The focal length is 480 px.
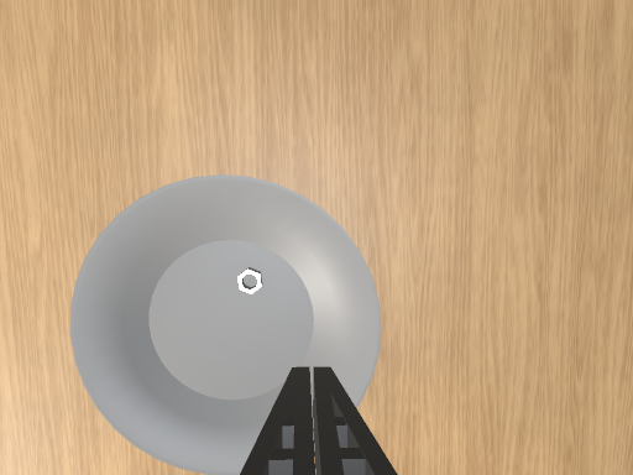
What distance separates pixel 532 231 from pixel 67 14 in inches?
11.44

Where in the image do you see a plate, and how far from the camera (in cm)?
(208, 334), 28.5 cm

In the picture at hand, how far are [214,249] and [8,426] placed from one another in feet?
0.552

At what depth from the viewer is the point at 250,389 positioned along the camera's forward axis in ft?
0.950

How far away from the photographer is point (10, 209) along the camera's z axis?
0.912 ft

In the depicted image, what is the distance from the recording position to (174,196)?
25.9 cm

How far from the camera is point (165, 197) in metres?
0.259

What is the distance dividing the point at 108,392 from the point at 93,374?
14 mm

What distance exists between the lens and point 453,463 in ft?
0.991

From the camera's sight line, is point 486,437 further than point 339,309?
Yes

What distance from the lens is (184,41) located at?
26.9 cm

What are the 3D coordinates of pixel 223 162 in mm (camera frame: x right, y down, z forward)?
(-53, -43, 277)

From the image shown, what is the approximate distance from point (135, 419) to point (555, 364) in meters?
0.252

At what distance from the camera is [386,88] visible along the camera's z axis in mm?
274

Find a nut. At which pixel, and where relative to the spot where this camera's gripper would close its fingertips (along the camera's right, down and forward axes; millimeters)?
[246, 287], offset (-39, -9, 160)

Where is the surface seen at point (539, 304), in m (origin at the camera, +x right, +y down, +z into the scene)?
(0.134, 0.041, 0.291)

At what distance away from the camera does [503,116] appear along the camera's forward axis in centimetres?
27.7
